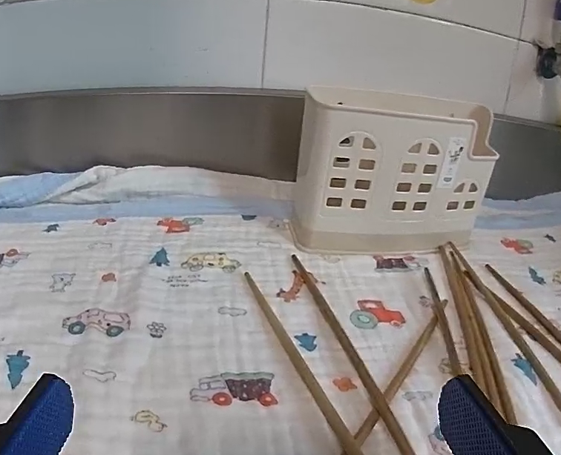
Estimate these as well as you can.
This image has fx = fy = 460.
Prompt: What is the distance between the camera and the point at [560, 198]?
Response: about 0.60 metres

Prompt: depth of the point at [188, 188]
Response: about 0.48 metres

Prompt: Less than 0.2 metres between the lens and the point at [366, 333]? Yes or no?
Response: no

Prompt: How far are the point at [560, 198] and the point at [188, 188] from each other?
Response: about 0.54 metres

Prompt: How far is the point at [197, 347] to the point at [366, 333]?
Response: about 0.13 metres

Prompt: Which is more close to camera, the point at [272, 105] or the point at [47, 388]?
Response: the point at [47, 388]

